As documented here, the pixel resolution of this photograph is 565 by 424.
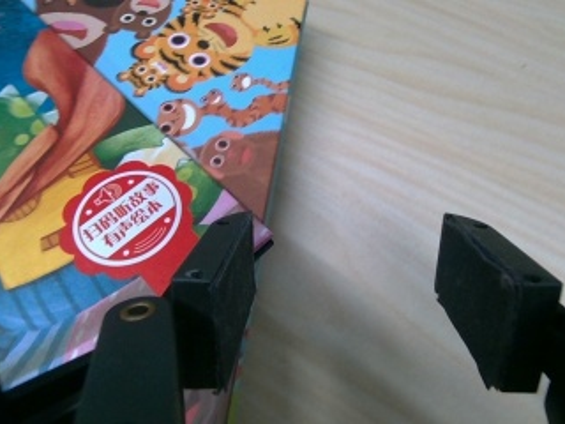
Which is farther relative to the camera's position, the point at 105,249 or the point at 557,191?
the point at 557,191

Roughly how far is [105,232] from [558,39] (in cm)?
22.1

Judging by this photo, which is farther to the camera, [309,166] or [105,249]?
[309,166]

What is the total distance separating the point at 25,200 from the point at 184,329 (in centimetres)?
8.6

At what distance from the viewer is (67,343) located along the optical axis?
0.086 metres

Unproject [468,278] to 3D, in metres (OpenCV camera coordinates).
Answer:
(0.041, 0.014, 0.081)

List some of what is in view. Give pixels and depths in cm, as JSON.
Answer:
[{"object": "animal picture book", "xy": [200, 98], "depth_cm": 14.3}]

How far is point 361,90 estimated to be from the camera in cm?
17.6

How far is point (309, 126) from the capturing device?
169 mm

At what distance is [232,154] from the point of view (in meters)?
0.131

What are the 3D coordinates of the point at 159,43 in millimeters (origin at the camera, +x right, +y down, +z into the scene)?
(-49, -68, 158)

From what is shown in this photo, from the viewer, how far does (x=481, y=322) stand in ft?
0.247

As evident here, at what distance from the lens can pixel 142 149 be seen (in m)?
0.130

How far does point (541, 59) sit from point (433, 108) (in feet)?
0.211

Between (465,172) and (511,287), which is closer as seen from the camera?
(511,287)

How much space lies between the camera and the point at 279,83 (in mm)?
145

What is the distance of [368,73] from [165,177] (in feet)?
0.365

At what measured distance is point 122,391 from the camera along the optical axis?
4.9cm
